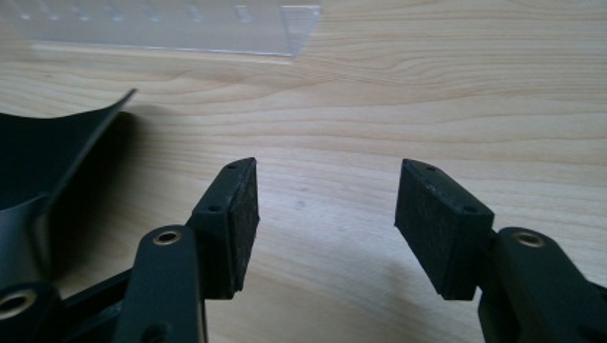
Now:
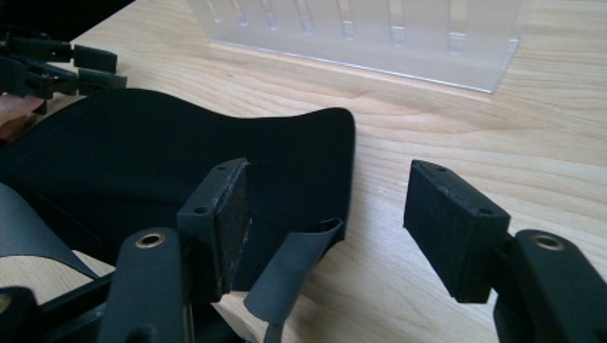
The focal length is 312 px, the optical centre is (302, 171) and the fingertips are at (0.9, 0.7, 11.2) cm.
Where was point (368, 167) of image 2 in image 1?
[174, 145]
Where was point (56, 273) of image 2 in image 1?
out of view
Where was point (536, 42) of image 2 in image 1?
[335, 7]
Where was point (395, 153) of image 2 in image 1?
[200, 126]
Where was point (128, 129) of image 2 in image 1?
out of view
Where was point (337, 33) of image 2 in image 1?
[142, 16]
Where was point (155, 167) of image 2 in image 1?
out of view
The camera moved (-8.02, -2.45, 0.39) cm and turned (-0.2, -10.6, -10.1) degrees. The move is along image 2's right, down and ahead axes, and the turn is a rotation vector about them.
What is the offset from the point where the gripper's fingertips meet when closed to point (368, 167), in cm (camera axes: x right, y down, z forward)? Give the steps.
Match in image 1: (174, 145)
Lens distortion: small
Without the rotation = (174, 145) rotated by (0.2, 10.6, 10.1) degrees = (243, 129)
Disparity in x = 243 - 368 = -125 px
Pixels from centre = 243 - 302 = -59 px
Depth = (focal length * move right - pixels from centre * move ahead) / disparity = (312 * (-8.02) - (-59) * 0.39) / (-125) = (-2502.24 - (-23.01)) / (-125) = -2479.23 / (-125) = 19.8 cm
Right of the camera = (x - centre x) * depth / focal length = (368 - 302) * 19.8 / 312 = 4.2 cm
Down from the camera = (y - centre y) * depth / focal length = (167 - 171) * 19.8 / 312 = -0.3 cm
From the fingertips = (right, down, depth) - fingertips = (4.2, -0.3, 19.8) - (0.9, 0.7, 11.2) = (3.3, -1.0, 8.6) cm
Would closing now pinch that exact spot? no
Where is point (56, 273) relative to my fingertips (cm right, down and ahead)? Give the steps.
Match in image 1: out of view, so can't triangulate
Depth ~ 20.0 cm
Right of the camera ~ -16.0 cm
Down from the camera ~ 6.7 cm
From the fingertips = (right, down, depth) - fingertips = (-16.0, 6.7, 20.0) - (0.9, 0.7, 11.2) = (-16.9, 6.0, 8.8) cm
Would closing now pinch that exact spot? no
